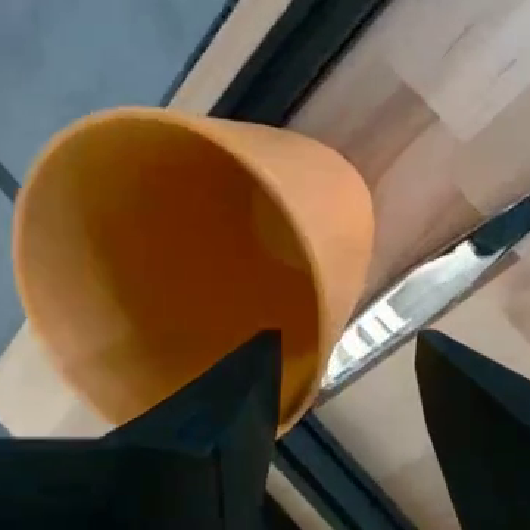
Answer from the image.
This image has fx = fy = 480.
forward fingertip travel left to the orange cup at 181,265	1.9 inches
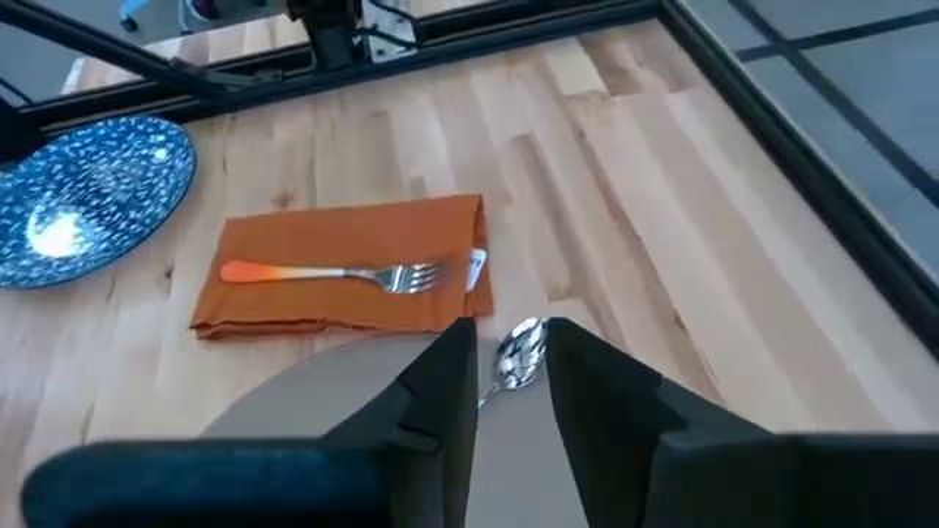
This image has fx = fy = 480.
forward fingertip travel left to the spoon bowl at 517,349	8.0 inches
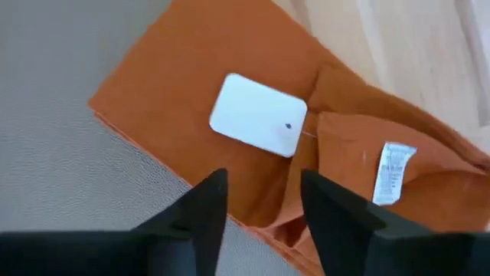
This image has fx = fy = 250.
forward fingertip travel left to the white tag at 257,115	1.7 inches
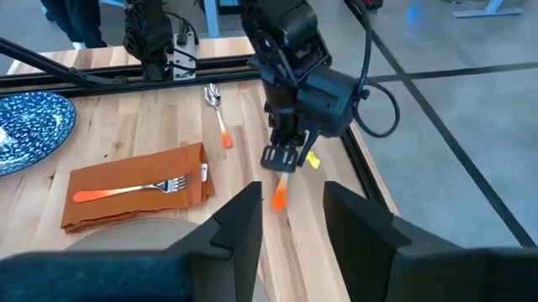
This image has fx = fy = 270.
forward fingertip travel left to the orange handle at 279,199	11.7 inches
